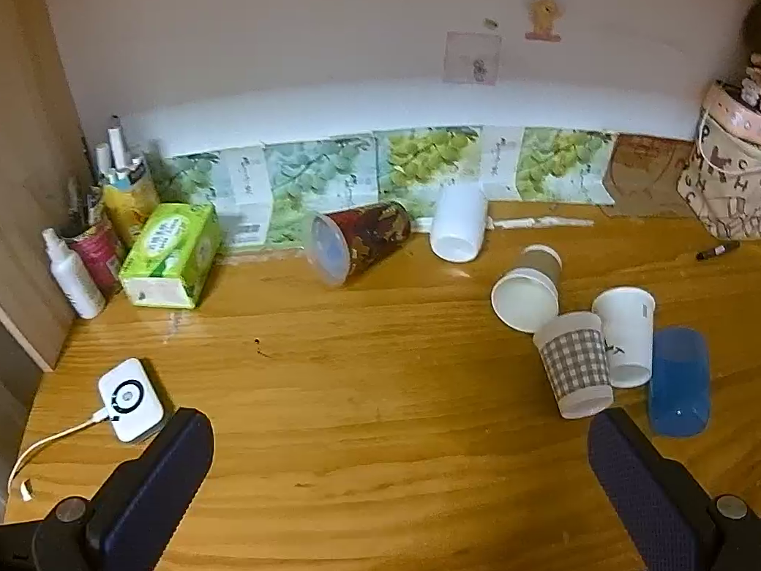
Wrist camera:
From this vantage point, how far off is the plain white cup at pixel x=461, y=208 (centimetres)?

53.5 centimetres

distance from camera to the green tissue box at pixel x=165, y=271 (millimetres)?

456 millimetres

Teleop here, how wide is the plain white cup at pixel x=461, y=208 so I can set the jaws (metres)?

0.063 metres

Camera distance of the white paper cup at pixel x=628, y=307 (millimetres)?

410 millimetres

